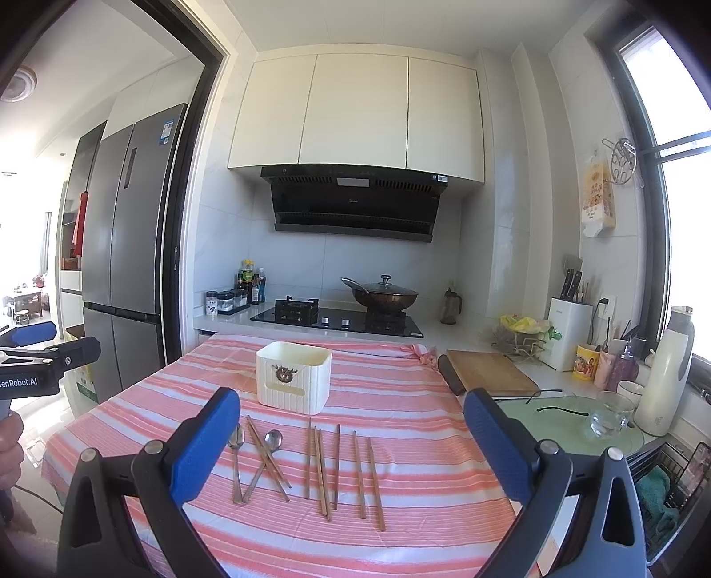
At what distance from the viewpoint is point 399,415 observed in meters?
0.60

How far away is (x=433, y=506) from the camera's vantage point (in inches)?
12.72

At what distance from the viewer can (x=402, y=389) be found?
73.9 cm

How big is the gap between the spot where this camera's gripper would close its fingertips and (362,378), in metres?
0.69

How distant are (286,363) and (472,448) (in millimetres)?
429

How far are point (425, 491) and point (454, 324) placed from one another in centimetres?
115.9

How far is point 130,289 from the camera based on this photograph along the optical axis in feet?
3.34

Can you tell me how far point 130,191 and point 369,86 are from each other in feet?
4.33

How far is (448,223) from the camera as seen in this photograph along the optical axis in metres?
1.48

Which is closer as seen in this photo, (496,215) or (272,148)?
(496,215)

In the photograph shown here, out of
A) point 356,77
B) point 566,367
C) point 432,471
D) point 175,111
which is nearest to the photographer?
point 432,471

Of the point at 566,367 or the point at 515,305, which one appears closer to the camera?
the point at 566,367

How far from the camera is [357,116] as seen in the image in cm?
106.4

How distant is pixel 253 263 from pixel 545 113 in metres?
1.74

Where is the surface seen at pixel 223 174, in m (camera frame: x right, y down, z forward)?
(-0.628, -0.651, 1.124)

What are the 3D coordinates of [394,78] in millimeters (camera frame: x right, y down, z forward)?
(221, -1162, 1011)

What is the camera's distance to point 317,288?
159.7 cm

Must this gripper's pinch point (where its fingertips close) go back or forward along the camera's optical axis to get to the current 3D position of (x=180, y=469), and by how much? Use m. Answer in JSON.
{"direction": "back", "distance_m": 0.068}

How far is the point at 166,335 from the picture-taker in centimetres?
101.4

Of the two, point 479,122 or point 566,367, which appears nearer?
point 566,367

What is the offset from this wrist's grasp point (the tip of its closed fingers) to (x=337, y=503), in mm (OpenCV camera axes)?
(-20, 256, 201)

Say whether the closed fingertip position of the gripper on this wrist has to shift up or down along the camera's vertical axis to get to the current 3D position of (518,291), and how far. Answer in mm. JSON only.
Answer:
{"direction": "up", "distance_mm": 105}

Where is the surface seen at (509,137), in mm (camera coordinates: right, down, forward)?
(728, -779, 917)

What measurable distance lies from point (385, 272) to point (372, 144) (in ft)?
2.38

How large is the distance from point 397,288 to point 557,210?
807 millimetres

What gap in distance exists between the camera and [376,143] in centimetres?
108.4

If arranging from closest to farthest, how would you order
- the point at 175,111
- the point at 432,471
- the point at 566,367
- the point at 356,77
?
1. the point at 432,471
2. the point at 566,367
3. the point at 175,111
4. the point at 356,77
